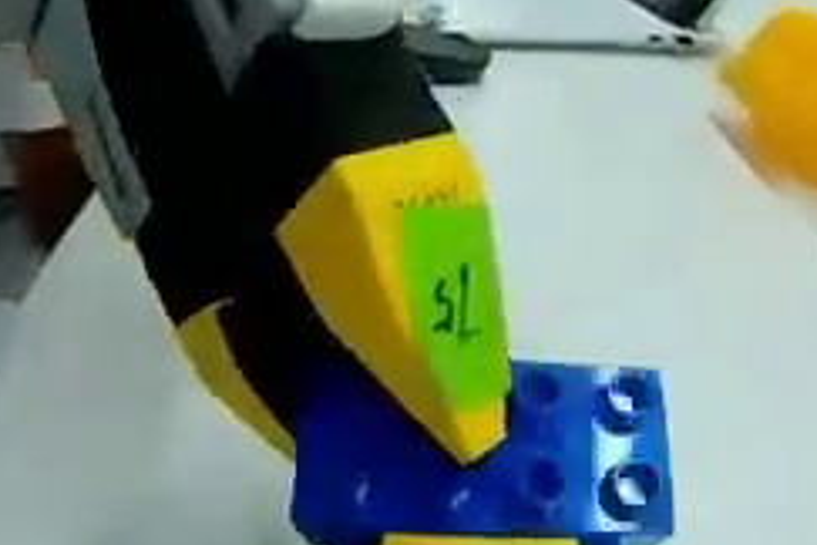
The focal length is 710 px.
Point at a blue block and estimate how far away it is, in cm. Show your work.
Pixel: (579, 469)
Edges: (298, 452), (667, 460)
Size in the image = sqrt((667 - 298)^2 + (460 - 452)^2) = 369 px
Physical size: about 6.0 cm
Distance from the camera = focal length * physical size / size in the image = 710 * 6.0 / 369 = 11.5 cm
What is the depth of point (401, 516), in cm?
10.7
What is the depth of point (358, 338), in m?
0.100
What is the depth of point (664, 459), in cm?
11.3
